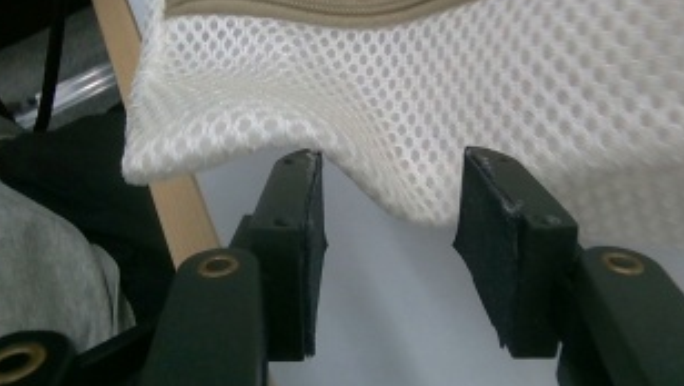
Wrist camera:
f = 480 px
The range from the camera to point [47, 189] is 27.2 cm.
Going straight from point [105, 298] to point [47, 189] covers 8.1 cm.
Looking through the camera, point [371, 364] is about 18.3 cm away.
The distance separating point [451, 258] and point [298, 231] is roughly 13.1 cm.
